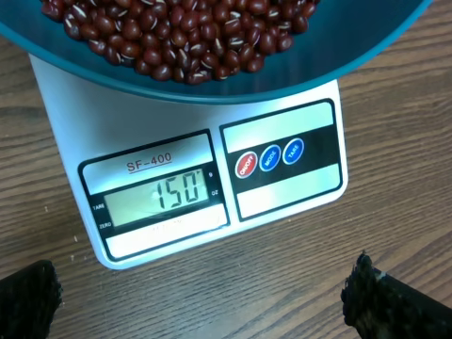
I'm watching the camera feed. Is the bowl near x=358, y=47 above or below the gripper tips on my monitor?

The bowl near x=358, y=47 appears above the gripper tips in the picture.

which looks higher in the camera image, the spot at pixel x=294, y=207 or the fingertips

The spot at pixel x=294, y=207 is higher in the camera image.

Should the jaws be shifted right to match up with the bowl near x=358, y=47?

Yes.

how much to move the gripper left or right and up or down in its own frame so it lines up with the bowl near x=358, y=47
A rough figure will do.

Shift 5 centimeters right and 6 centimeters up.

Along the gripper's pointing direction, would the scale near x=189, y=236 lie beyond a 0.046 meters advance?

Yes.

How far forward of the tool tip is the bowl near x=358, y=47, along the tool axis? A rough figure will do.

3 centimeters or so.

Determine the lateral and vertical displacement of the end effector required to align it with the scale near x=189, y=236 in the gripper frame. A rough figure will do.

Go 1 centimeter left and 4 centimeters down.

